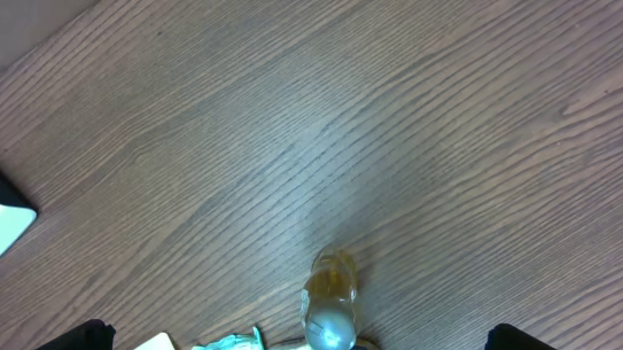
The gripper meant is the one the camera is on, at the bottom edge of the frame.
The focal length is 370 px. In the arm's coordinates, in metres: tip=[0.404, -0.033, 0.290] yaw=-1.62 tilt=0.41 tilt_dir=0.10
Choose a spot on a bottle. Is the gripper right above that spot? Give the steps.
Bottle: at (331, 287)
Going straight down, the gripper lands at: (328, 232)
Gap right in the picture ~ 0.004 m
Gap up in the picture ~ -0.025 m
Picture right, in the arm's axes = (cos(yaw), sin(yaw)) = (cos(-1.62), sin(-1.62)) = (-0.049, -0.999)
Picture up, in the arm's axes = (-sin(yaw), cos(yaw)) = (0.999, -0.049)
Move = gap right * picture right + gap up * picture up = 0.004 * (-0.049, -0.999) + (-0.025) * (0.999, -0.049) = (-0.025, -0.003) m
Goal = tip + move = (0.404, -0.033) + (-0.025, -0.003) = (0.379, -0.036) m
Length of the move = sqrt((-0.025)**2 + (-0.003)**2) = 0.025 m
Lined up (within 0.02 m)? 0.025 >= 0.02, so no
